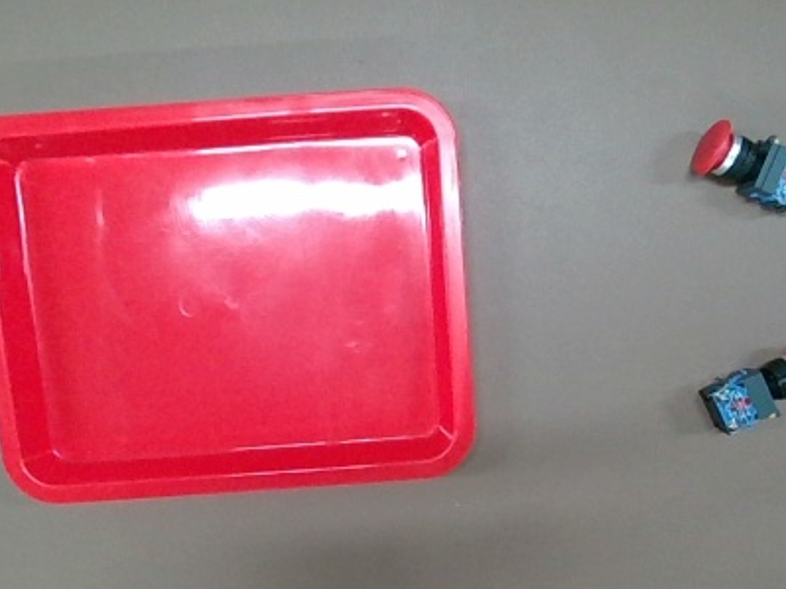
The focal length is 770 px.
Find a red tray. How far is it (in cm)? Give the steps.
Pixel: (223, 284)
Endpoints: (203, 104), (230, 489)
Size in pixels = √((230 - 203)² + (489 - 104)²) = 386 px
Physical size ≈ 26.0 cm
Depth = focal length · physical size / size in pixels = 770 · 26.0 / 386 = 51.9 cm
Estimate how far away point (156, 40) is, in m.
0.519
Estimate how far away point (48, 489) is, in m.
0.538
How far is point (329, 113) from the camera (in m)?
0.501
